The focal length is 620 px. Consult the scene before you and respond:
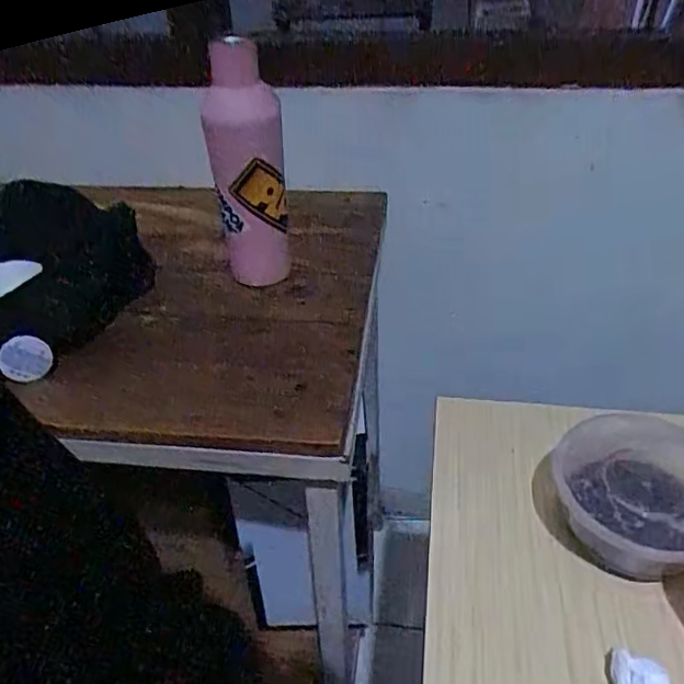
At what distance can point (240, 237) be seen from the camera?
0.685 metres

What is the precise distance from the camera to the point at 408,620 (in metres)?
1.107

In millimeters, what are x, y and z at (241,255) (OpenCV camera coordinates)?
(-114, -98, 708)

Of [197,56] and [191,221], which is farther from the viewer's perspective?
[191,221]

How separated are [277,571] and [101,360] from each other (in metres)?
0.360

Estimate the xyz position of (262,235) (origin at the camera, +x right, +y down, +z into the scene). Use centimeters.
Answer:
(-8.5, -11.5, 66.9)

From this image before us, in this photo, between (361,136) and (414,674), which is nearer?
(361,136)

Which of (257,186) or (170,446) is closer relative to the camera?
(170,446)

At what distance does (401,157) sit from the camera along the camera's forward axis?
26.26 inches

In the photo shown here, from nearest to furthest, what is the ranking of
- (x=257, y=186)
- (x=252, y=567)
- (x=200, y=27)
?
(x=200, y=27) < (x=257, y=186) < (x=252, y=567)

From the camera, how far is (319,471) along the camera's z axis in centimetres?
51.4

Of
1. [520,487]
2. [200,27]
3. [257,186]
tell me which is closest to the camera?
[520,487]

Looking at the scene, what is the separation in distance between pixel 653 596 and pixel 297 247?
0.535 m

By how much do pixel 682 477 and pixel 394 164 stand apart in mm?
440

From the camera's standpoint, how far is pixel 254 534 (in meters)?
0.763

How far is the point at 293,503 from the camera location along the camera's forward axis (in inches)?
28.21

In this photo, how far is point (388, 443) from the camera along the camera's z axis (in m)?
1.163

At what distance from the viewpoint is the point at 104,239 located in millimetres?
666

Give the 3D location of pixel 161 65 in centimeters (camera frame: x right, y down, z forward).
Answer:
(-20.7, -31.8, 71.5)

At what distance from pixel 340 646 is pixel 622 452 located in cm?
43.4

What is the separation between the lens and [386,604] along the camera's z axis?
1.129 metres

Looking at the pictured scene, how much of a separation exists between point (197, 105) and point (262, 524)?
50.0cm

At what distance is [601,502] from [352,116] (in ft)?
1.375
